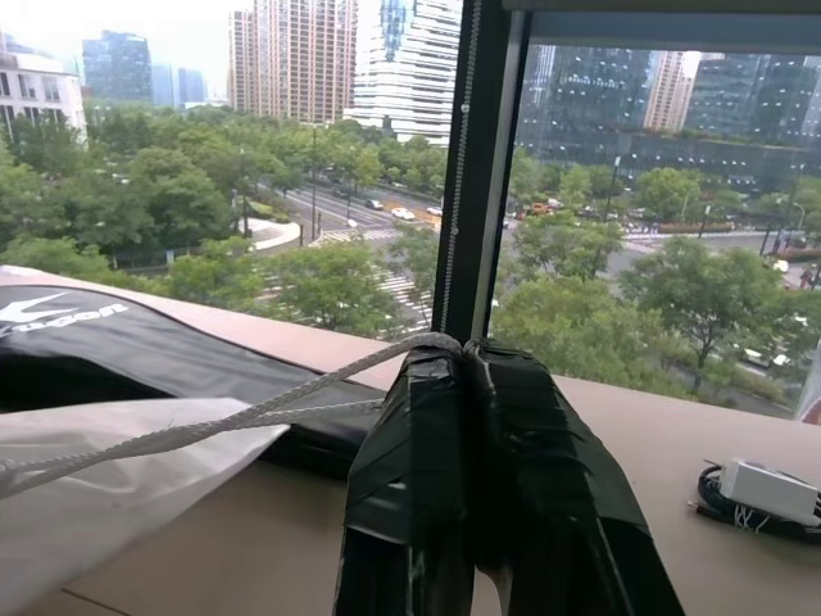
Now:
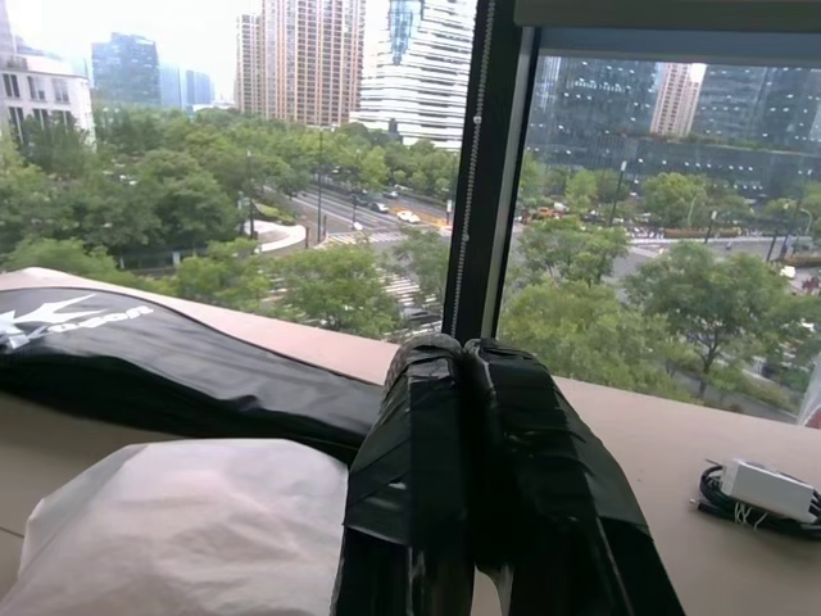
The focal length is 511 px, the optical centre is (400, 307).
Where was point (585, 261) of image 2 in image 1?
[580, 256]
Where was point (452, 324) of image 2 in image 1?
[441, 319]
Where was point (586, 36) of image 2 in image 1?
[578, 27]
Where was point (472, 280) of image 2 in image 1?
[464, 277]
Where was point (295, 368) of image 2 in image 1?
[278, 364]
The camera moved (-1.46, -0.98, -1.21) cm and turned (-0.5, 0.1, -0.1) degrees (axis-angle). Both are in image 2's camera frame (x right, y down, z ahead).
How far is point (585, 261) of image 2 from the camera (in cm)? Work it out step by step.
Same point in image 1: (580, 256)
Lens distortion: small
Corrected for the turn = (580, 256) rotated by (0.5, -0.1, 0.1) degrees = (579, 252)
Disparity in y = 252 - 261 = -9 px, too small to triangulate
Depth by eye ~ 85.5 cm
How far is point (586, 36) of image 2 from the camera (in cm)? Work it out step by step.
Same point in image 1: (578, 27)
Lens distortion: small
Corrected for the turn = (578, 27) rotated by (0.5, -0.1, 0.1) degrees = (578, 22)
Disparity in y = 22 - 36 = -14 px
Pixels from centre = 22 - 307 = -285 px
Depth = (focal length * move down - pixels from centre * move ahead) / disparity = (511 * (-0.98) - (-285) * (-1.21)) / (-14) = (-500.78 - 344.85) / (-14) = -845.63 / (-14) = 60.4 cm
